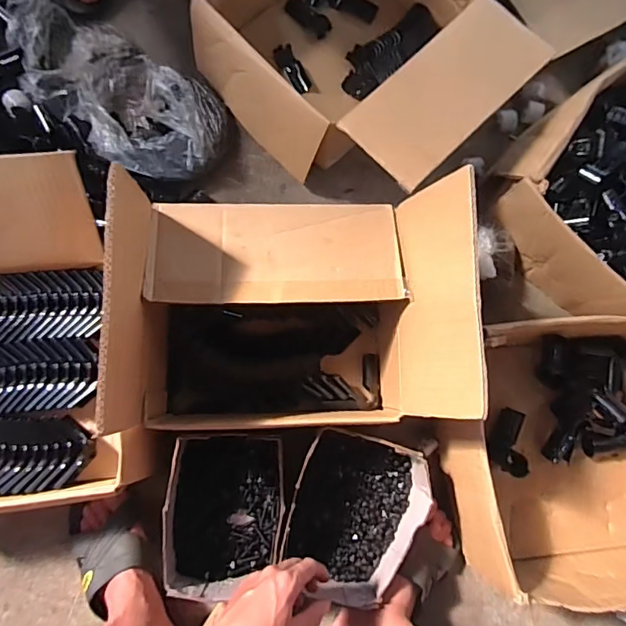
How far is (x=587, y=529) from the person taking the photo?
2.275 ft

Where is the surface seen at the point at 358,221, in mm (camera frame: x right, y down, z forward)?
(59, -117, 612)

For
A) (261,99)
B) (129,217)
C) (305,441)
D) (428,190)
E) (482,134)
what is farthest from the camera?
(482,134)

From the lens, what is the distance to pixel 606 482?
704 millimetres

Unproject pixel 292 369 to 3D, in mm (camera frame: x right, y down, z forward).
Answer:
(-29, 81, 691)

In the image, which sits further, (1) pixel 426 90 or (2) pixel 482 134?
(2) pixel 482 134

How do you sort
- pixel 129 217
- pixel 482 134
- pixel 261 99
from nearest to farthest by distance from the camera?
pixel 129 217 < pixel 261 99 < pixel 482 134

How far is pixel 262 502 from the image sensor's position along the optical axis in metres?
0.677

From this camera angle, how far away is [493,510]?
1.880ft

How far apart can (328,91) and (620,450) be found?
0.700 m

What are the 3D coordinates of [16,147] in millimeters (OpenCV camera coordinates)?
(-440, -245, 712)

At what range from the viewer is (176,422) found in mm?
594

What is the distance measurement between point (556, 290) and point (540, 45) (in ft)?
1.137

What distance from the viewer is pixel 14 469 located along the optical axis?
57.5 centimetres

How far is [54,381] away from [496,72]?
69.6 centimetres

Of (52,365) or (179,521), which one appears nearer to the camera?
(52,365)

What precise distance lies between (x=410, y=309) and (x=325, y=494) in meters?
0.291

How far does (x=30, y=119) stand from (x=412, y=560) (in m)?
0.843

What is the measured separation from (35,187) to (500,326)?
1.911ft

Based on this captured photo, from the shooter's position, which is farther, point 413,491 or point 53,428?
point 413,491

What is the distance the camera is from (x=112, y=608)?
585 mm

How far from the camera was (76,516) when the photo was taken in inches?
25.65

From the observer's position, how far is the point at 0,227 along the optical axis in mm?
554
